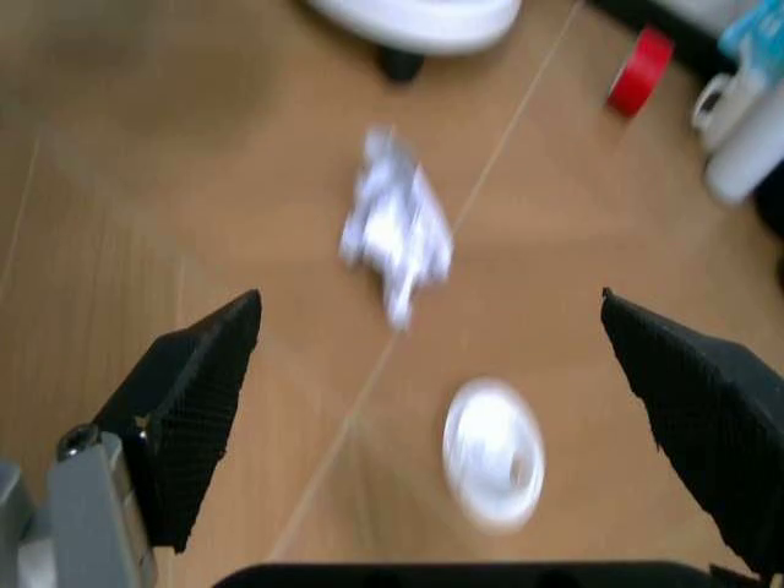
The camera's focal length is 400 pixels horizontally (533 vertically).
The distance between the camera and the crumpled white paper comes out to 375 mm.
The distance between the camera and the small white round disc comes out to 373 mm.
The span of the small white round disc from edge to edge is 101 mm.
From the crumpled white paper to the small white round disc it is 181 mm.
